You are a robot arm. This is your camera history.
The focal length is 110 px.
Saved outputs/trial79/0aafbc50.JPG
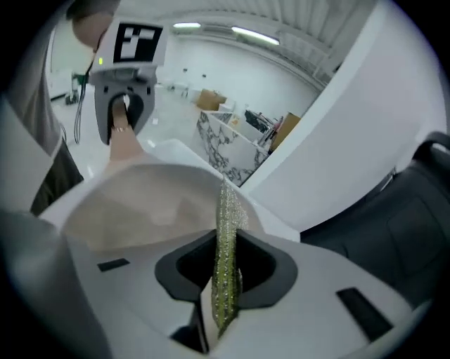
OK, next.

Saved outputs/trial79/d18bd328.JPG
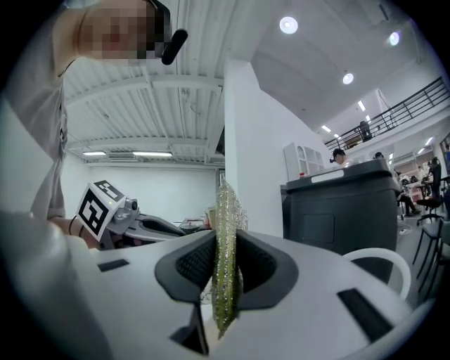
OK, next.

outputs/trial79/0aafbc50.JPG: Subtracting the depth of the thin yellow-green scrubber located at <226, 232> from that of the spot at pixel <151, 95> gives 1.7 inches.
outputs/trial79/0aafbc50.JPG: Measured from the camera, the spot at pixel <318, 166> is 7.7 inches away.
